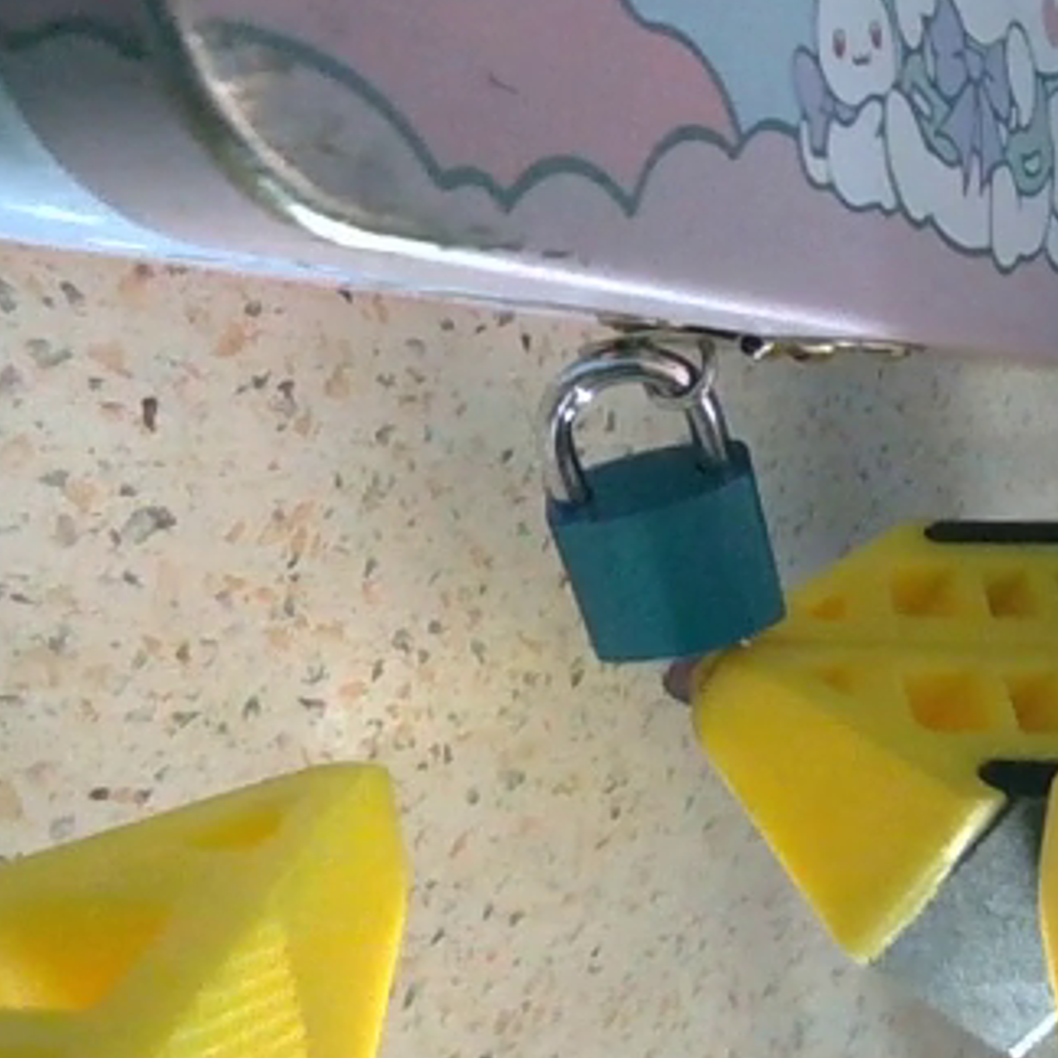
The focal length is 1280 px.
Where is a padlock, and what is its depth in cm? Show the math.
Position in the image: (667, 533)
Edge pixels: (601, 348), (703, 655)
Span in pixels = √((703 - 601)² + (655 - 348)²) = 324 px
Physical span ≈ 3.8 cm
Distance from the camera = focal length × physical span / span in pixels = 1280 × 3.8 / 324 = 15.0 cm
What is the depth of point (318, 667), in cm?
15.7
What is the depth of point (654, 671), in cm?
21.5
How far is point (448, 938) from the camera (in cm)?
17.8
